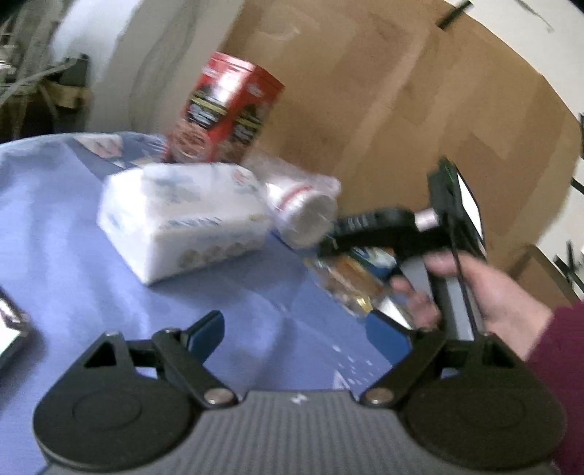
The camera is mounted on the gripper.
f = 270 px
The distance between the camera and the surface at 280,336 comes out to 19.5 cm.
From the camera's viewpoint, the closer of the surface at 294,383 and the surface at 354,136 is the surface at 294,383.
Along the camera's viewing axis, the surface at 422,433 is 4.3 cm out.
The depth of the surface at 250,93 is 28.6 cm.
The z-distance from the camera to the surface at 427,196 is 43.3 cm.
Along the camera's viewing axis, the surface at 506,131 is 34.9 cm out.
